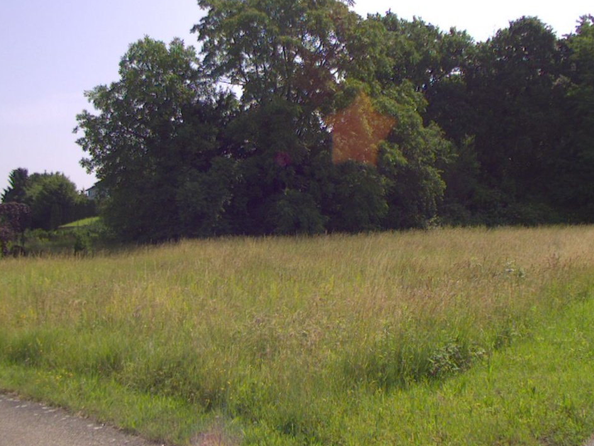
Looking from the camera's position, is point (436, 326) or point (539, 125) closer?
point (436, 326)

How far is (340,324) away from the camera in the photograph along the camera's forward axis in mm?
7318

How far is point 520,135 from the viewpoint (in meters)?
68.2

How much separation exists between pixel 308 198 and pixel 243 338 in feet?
120

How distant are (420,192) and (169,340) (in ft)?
174

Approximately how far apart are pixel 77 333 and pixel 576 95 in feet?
233

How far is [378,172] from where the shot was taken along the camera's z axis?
44386mm

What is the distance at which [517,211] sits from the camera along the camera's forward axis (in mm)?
62703

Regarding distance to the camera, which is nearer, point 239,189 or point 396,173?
point 239,189

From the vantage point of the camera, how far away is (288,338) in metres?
6.38

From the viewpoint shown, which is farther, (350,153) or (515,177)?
(515,177)

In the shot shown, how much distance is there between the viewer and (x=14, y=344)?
23.4ft

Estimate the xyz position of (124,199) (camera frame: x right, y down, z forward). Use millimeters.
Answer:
(-12877, -1699, 45378)

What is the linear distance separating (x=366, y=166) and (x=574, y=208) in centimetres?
2975

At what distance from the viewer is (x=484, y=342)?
7823mm

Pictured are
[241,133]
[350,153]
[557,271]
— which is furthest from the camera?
[350,153]

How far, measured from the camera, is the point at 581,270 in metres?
13.4

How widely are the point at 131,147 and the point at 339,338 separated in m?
43.6

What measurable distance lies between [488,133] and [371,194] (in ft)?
97.3

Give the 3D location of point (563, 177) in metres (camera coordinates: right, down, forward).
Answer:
(26.69, -4.40, 66.12)

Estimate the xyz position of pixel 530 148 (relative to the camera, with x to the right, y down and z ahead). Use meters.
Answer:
(23.90, -7.38, 67.38)

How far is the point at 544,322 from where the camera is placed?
9881 millimetres

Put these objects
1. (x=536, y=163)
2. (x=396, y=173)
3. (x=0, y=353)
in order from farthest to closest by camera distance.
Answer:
1. (x=536, y=163)
2. (x=396, y=173)
3. (x=0, y=353)
